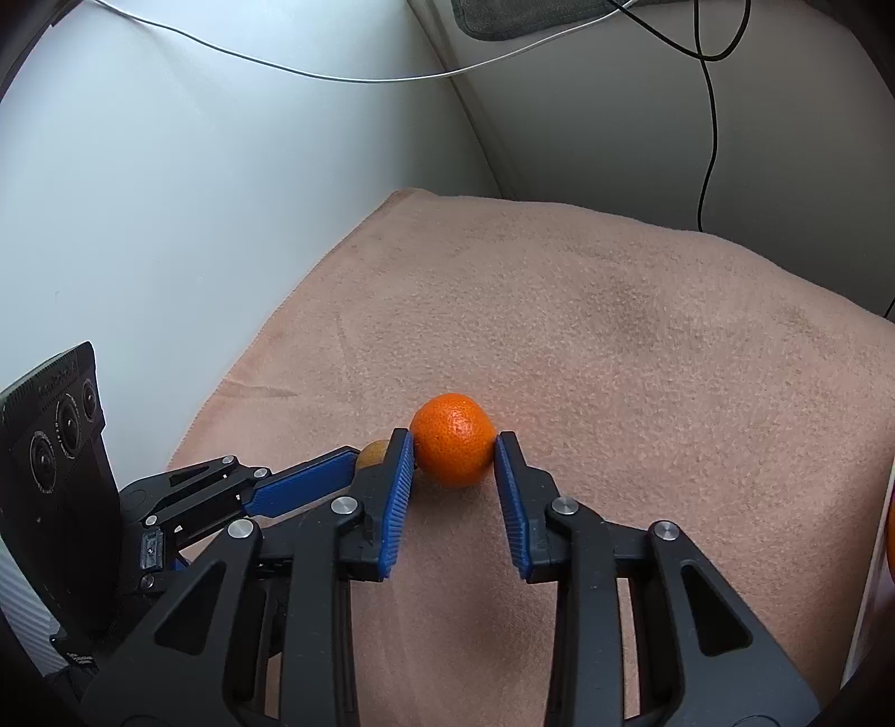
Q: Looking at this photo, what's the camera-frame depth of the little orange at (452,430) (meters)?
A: 0.116 meters
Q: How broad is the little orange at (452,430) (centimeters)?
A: 3.3 centimeters
